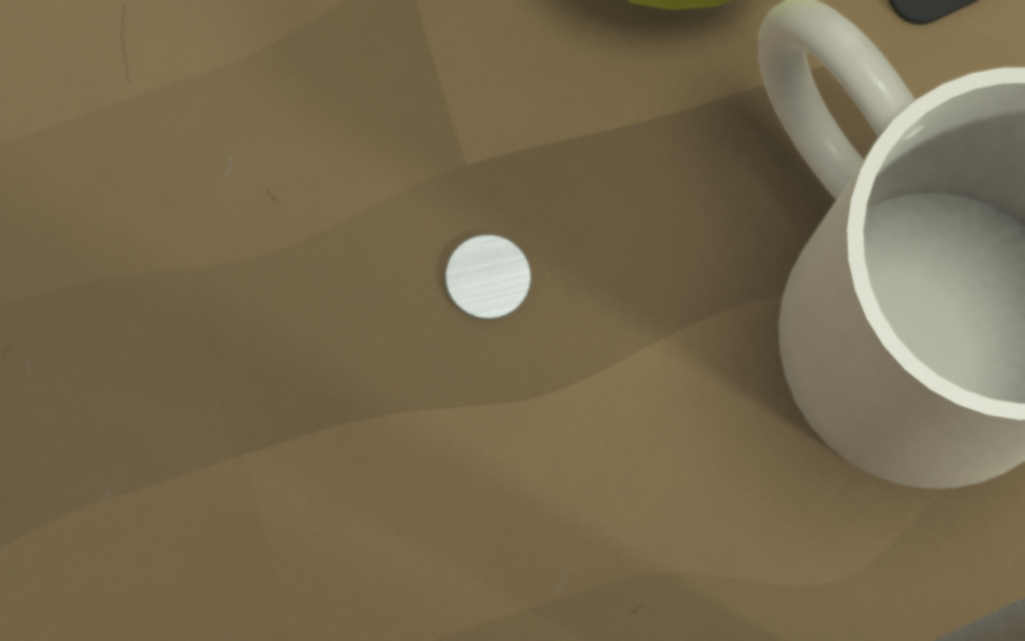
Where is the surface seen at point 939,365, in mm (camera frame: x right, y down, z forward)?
(93, 10, 721)

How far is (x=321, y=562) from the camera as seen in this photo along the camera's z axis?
28.00 inches

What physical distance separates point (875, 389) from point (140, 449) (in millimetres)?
164

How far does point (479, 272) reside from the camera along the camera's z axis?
72.2cm

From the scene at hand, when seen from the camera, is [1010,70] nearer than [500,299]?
Yes

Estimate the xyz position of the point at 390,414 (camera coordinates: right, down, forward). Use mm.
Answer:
(-26, 20, 718)

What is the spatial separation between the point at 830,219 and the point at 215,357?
0.143 metres

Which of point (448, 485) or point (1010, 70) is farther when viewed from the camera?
point (448, 485)

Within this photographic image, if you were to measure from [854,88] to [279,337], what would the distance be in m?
0.147

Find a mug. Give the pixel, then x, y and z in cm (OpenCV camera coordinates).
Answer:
[913, 256], at (8.7, -1.4, 72.5)

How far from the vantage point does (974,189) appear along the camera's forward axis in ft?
2.361

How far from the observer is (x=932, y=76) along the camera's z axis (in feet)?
2.416

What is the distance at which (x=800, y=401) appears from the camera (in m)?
0.717

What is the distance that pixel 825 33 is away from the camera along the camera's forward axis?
0.648m

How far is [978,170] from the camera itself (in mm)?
703

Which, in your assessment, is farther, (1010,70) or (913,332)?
(913,332)

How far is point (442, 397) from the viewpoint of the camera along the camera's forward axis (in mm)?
719
